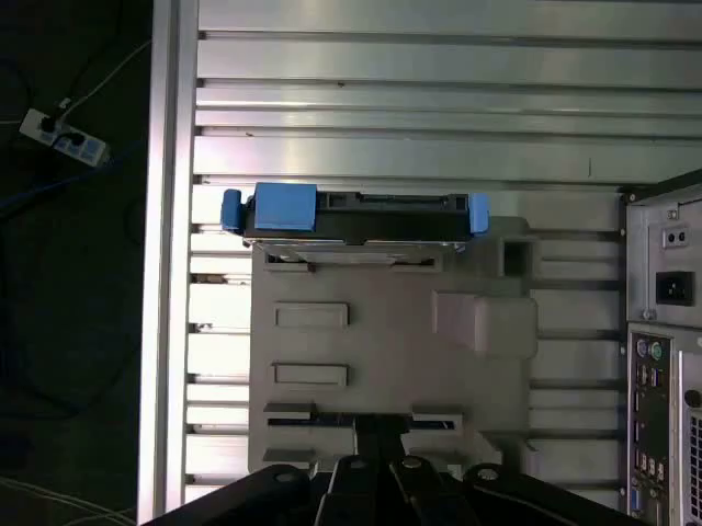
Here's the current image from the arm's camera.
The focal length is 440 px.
Tell me how far into the scene the surface at (459, 90) sits, measured from the camera.
Answer:
Approximately 35.2 cm.
Tell me how far into the scene the surface at (699, 151) sits, measured from the camera.
Answer:
Approximately 35.2 cm.
Tell me how far into the scene the surface at (203, 397) sits, measured from the camera.
Answer:
Approximately 34.4 cm.
